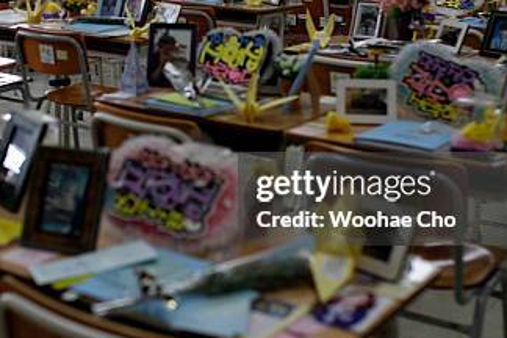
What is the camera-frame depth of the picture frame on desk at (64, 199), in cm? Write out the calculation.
Edges: (74, 147), (57, 253)
Real size across the view ≈ 24.8 cm
Size in the image = sqrt((74 - 57)^2 + (253 - 147)^2) = 107 px
Focal length ≈ 1020 px
Depth = focal length * real size / size in the image = 1020 * 24.8 / 107 = 236.4 cm
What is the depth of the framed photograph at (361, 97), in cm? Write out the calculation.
Edges: (335, 98), (398, 98)
Real size across the view ≈ 21.9 cm
Size in the image = 398 - 335 = 63 px
Depth = focal length * real size / size in the image = 1020 * 21.9 / 63 = 354.6 cm
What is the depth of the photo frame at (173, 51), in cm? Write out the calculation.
Edges: (166, 23), (166, 87)
Real size across the view ≈ 25.9 cm
Size in the image = 87 - 23 = 64 px
Depth = focal length * real size / size in the image = 1020 * 25.9 / 64 = 412.8 cm
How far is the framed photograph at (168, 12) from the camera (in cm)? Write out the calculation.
Edges: (153, 12), (180, 12)
Real size across the view ≈ 14.5 cm
Size in the image = 180 - 153 = 27 px
Depth = focal length * real size / size in the image = 1020 * 14.5 / 27 = 547.8 cm
